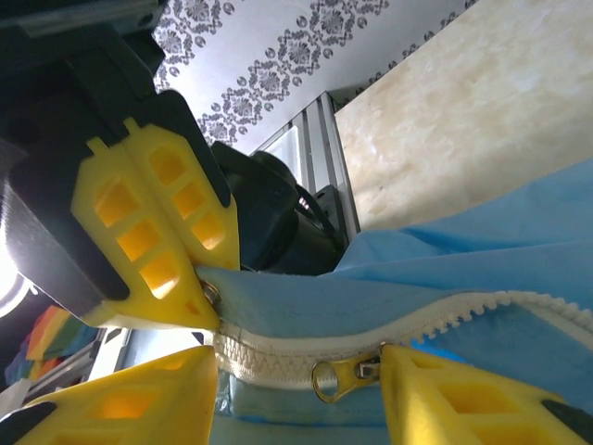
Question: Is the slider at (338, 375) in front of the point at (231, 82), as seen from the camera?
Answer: yes

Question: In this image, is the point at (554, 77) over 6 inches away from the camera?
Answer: yes

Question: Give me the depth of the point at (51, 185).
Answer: about 0.081 meters

